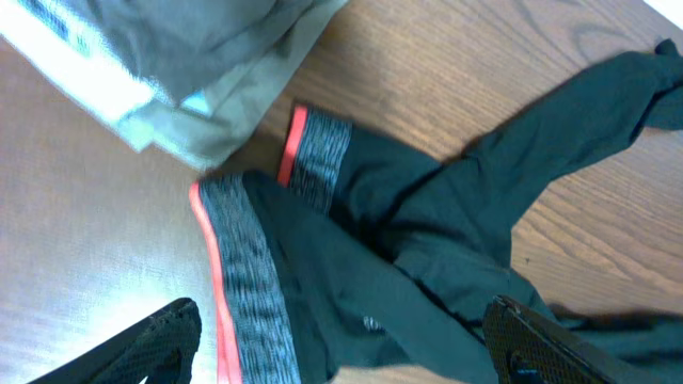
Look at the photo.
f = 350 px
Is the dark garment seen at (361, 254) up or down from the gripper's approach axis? Down.
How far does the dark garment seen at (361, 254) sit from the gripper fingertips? About 13.2 cm.
